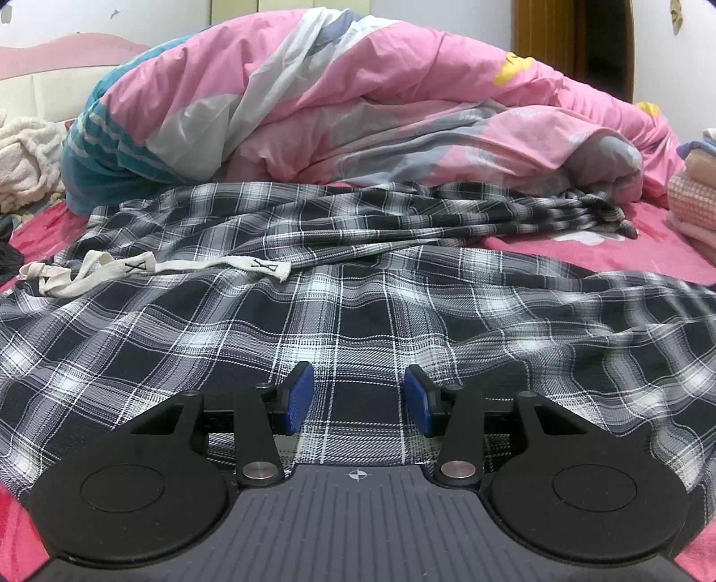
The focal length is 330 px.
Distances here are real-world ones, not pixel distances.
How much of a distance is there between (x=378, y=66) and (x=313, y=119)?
0.115 meters

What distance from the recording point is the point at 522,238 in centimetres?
31.6

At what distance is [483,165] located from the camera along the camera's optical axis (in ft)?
1.376

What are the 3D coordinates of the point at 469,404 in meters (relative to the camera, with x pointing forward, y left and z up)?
(0.091, -0.032, -0.032)

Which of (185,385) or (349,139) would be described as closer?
(185,385)

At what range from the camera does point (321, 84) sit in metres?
0.364

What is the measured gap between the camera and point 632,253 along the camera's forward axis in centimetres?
31.4

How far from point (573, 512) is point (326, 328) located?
0.484ft

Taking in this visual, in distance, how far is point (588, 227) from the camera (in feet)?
1.184

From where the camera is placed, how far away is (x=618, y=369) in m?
0.140

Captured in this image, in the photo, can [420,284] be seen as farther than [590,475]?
Yes

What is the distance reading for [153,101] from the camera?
0.976 ft

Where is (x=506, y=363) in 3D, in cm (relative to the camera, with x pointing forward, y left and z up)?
(14.4, -6.9, -3.2)

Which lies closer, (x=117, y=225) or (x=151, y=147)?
(x=117, y=225)

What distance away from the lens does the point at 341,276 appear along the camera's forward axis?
0.729 ft

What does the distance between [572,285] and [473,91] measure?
381 millimetres

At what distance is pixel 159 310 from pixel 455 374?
0.559ft
